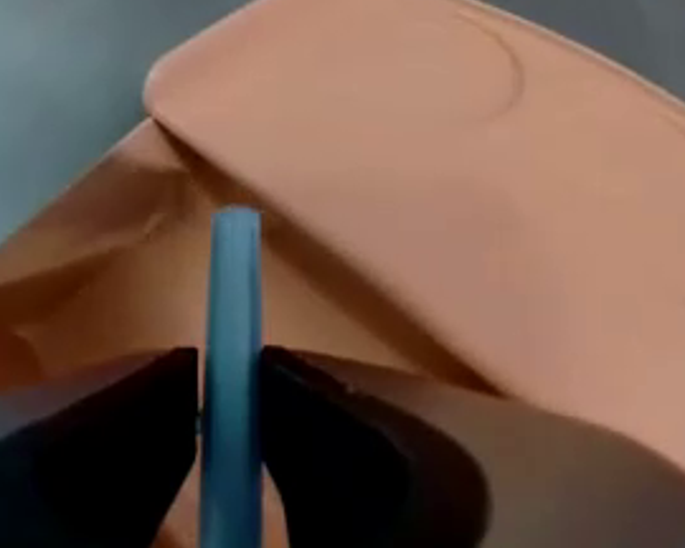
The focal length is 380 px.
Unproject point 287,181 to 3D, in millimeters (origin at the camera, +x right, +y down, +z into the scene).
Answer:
(-16, -27, 110)

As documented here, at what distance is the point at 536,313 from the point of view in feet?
0.33

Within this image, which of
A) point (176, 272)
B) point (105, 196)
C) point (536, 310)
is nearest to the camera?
point (536, 310)

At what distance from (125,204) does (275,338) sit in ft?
0.28

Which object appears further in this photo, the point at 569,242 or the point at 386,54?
the point at 386,54

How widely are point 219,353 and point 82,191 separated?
0.08m

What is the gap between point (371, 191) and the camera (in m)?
0.11

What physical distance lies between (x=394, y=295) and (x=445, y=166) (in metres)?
0.04

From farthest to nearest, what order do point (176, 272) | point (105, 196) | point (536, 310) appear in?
1. point (176, 272)
2. point (105, 196)
3. point (536, 310)

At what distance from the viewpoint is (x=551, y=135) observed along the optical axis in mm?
122

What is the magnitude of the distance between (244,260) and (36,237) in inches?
3.30

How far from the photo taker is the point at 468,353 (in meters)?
0.10

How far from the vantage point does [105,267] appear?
0.16 metres

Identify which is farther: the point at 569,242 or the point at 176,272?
the point at 176,272

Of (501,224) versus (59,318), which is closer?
(501,224)

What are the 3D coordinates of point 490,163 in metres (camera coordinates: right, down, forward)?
(0.047, -0.032, 0.117)

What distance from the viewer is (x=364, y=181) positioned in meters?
0.11

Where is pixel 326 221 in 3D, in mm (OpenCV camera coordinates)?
(-4, -14, 106)

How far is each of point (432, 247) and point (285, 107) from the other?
0.07 meters

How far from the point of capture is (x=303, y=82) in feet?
0.41

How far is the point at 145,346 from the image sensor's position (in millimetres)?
150

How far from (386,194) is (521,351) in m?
0.05

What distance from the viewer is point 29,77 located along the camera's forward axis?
0.699 feet
